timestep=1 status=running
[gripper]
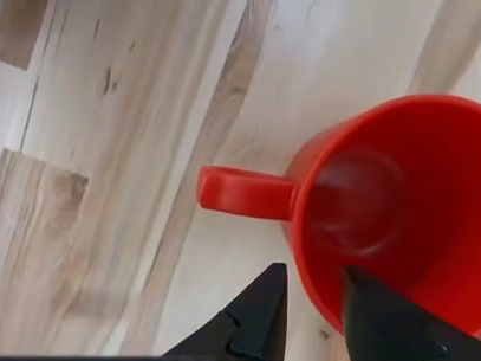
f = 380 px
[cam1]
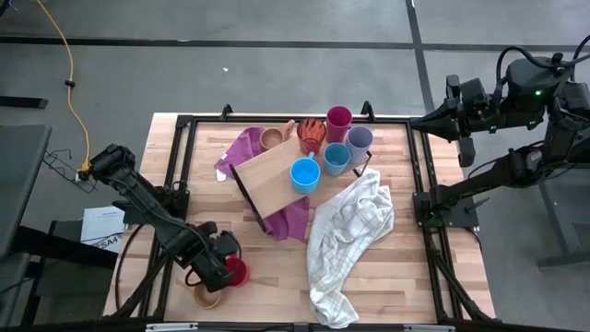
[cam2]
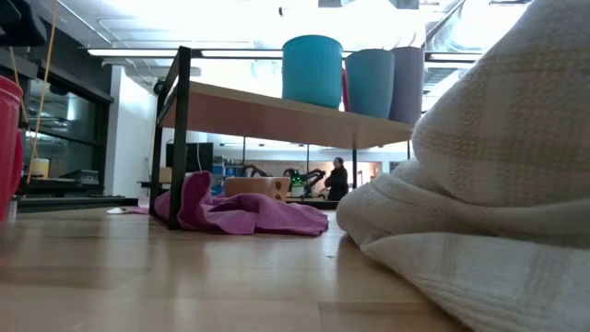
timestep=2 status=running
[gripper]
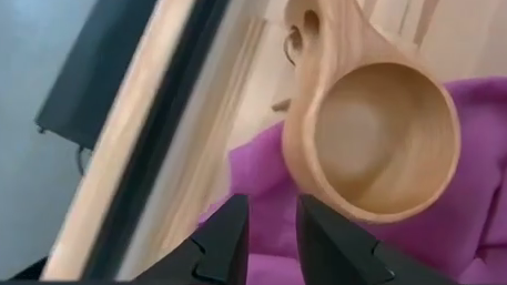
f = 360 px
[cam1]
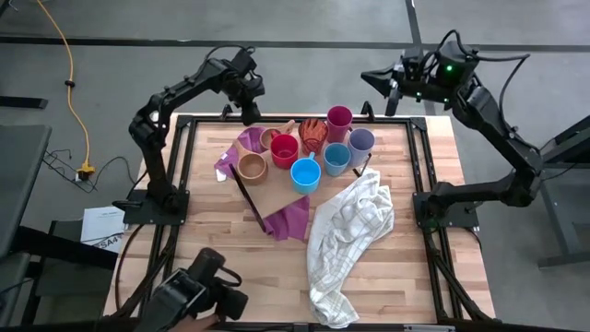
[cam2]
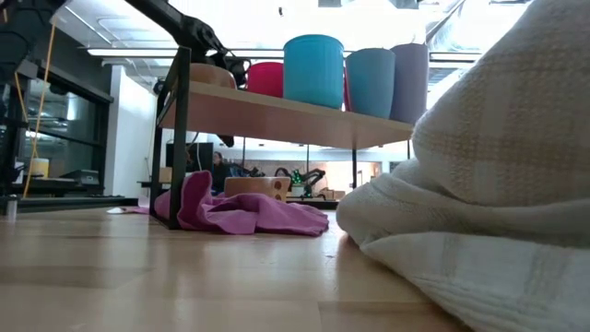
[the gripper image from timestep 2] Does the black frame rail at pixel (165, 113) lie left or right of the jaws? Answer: left
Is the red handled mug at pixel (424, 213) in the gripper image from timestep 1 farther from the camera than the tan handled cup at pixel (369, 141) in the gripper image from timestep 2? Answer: nope
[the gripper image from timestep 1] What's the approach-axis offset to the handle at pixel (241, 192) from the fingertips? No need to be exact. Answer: approx. 23 mm
